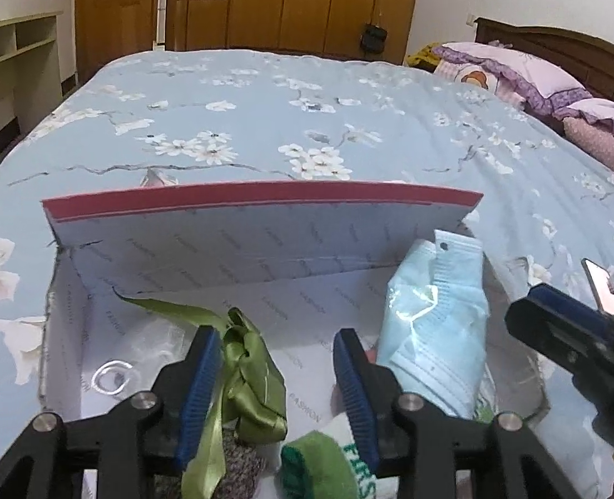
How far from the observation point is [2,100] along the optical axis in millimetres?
1193

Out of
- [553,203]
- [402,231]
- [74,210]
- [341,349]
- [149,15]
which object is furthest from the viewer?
[149,15]

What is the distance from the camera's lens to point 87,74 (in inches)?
94.53

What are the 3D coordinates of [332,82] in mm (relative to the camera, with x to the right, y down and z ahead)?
(79, -465, 868)

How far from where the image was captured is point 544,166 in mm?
679

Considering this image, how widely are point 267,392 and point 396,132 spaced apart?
21.42 inches

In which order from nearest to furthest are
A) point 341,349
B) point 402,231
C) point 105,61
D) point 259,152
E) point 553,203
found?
point 341,349 → point 402,231 → point 259,152 → point 553,203 → point 105,61

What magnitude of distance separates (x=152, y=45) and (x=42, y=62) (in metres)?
1.266

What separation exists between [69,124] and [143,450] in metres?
0.561

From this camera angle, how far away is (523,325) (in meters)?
0.125

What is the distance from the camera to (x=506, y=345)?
8.21 inches

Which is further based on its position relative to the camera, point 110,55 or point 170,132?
point 110,55

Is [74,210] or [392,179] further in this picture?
[392,179]

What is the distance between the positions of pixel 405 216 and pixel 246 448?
17.0cm

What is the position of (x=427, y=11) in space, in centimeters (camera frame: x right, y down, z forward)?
(108.6, -201.4, 226.0)

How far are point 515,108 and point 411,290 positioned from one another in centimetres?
128.2

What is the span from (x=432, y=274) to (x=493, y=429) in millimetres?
128

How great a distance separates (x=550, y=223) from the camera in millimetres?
433

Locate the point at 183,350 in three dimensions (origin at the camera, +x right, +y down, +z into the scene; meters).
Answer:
(-0.061, 0.051, 0.158)

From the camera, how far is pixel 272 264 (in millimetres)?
228

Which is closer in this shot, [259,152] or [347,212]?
[347,212]

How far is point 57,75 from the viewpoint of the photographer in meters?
1.368

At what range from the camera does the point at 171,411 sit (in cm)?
7.2
